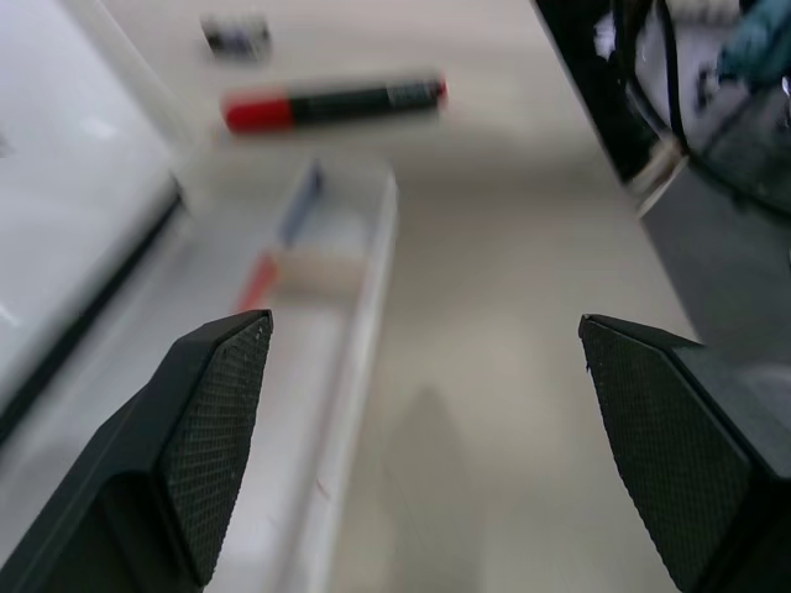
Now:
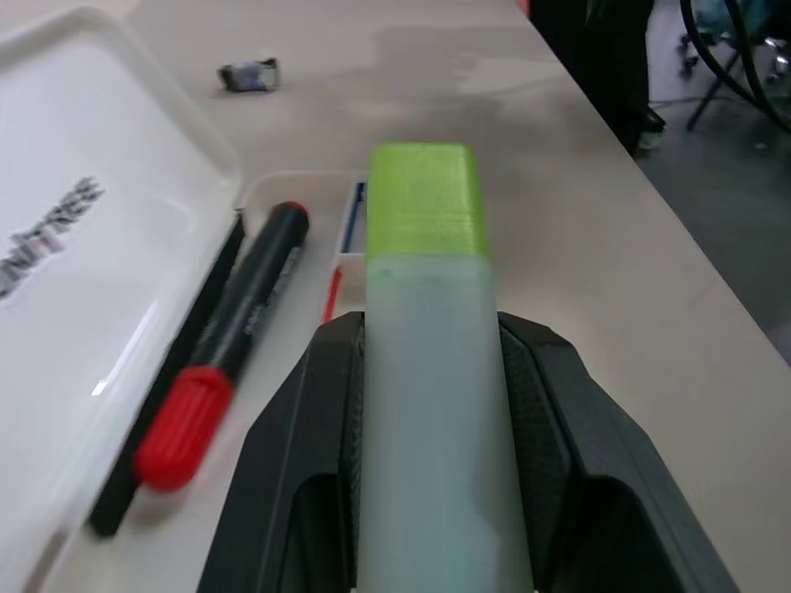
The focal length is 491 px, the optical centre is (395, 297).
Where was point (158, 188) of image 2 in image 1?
[87, 147]
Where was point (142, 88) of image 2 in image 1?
[85, 39]
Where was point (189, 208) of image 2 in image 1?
[122, 173]
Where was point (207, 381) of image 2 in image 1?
moved
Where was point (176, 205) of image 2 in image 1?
[106, 168]
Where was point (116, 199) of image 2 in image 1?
[31, 152]
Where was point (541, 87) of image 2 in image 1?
[529, 99]
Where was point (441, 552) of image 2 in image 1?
out of view
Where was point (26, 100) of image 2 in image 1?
out of view
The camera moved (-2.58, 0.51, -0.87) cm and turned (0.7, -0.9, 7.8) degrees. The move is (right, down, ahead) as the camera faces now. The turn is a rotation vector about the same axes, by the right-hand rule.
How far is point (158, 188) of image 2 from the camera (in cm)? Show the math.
In image 1: (87, 147)
Lens distortion: small
Without the rotation = (87, 147) rotated by (-0.7, 0.9, -7.8) degrees = (82, 197)
Shift in x = 82 - 158 = -76 px
Pixels from centre = 82 - 395 = -313 px
Depth = (focal length * move right - pixels from centre * move ahead) / shift = (491 * (-2.58) - (-313) * (-0.87)) / (-76) = (-1266.78 - 272.31) / (-76) = -1539.09 / (-76) = 20.3 cm
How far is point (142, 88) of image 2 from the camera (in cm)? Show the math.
In image 1: (85, 39)
Lens distortion: small
Without the rotation = (85, 39) rotated by (-0.7, 0.9, -7.8) degrees = (66, 92)
Shift in x = 66 - 142 = -76 px
Pixels from centre = 66 - 395 = -329 px
Depth = (focal length * move right - pixels from centre * move ahead) / shift = (491 * (-2.58) - (-329) * (-0.87)) / (-76) = (-1266.78 - 286.23) / (-76) = -1553.01 / (-76) = 20.4 cm
